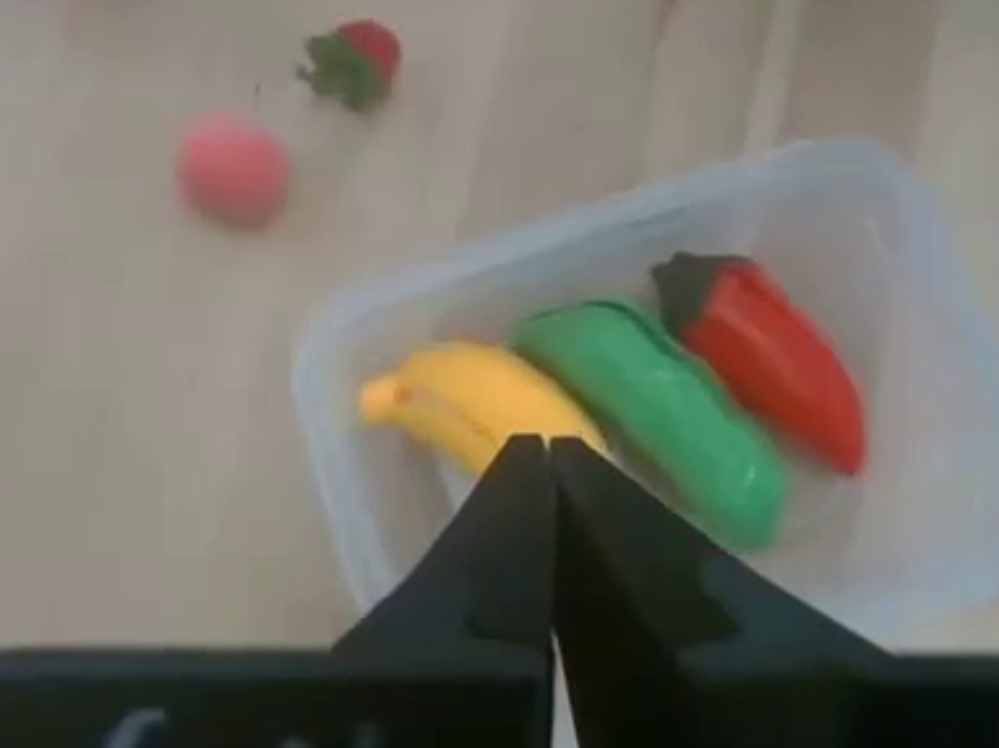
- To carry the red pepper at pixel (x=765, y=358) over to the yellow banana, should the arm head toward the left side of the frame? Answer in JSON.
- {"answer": "yes"}
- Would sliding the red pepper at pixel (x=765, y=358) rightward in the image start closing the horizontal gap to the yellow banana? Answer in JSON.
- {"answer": "no"}
